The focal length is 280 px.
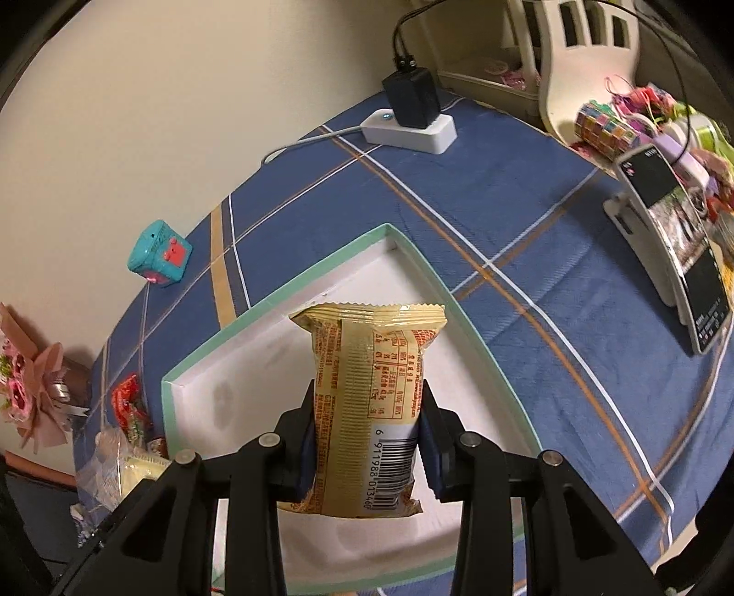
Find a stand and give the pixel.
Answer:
(647, 256)

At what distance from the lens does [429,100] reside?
0.226 m

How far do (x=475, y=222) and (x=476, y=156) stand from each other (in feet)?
0.316

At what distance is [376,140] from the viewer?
30.7cm

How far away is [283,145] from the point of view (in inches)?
15.76

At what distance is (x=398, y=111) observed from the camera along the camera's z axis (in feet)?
0.803

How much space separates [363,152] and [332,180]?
0.189 feet

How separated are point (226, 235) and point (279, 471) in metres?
0.367

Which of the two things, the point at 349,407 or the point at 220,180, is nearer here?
the point at 349,407

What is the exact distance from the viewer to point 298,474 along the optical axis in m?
0.067

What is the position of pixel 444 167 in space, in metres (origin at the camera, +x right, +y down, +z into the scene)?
(0.081, -0.152, 0.255)

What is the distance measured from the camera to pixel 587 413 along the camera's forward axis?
0.129 metres

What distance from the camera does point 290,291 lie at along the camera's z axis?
23.3 cm

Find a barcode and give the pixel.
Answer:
(392, 472)

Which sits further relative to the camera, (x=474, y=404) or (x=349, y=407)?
(x=474, y=404)

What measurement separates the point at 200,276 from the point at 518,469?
1.304 ft

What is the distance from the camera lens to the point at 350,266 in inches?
9.28

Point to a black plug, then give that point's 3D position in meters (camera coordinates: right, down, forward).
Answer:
[410, 122], at (0.049, -0.209, 0.252)

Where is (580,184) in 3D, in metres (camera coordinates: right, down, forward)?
(0.204, -0.124, 0.189)

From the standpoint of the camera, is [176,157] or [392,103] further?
[176,157]
